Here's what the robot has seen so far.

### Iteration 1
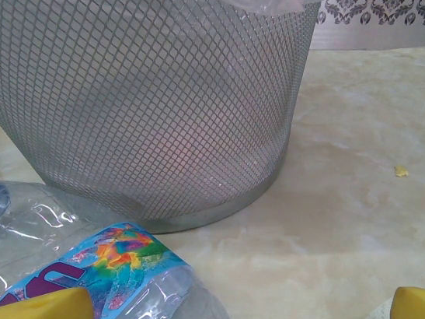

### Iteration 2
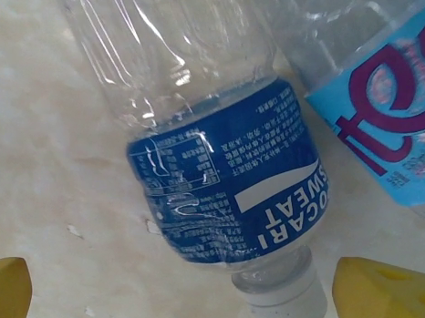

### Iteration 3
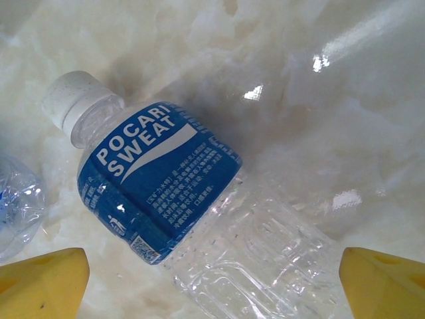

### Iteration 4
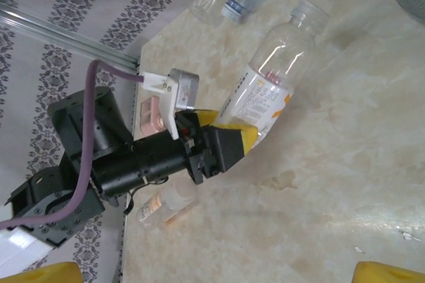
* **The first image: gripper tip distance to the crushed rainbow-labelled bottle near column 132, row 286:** 6.1cm
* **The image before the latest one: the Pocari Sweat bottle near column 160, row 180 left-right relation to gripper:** left
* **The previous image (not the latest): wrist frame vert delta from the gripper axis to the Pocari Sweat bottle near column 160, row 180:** up: 2.5cm
